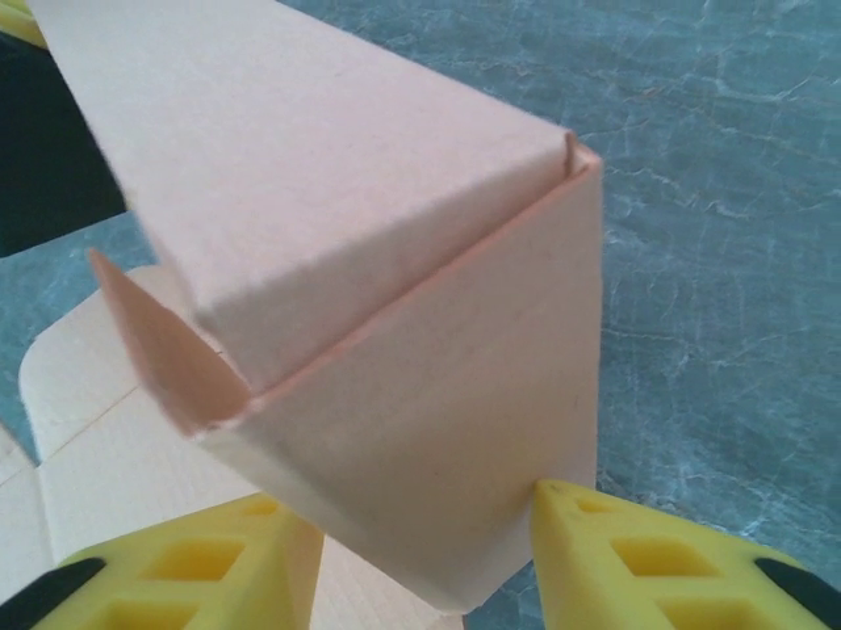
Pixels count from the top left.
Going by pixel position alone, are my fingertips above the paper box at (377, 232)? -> no
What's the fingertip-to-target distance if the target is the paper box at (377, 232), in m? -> ~0.064 metres
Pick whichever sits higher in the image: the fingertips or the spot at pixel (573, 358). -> the spot at pixel (573, 358)
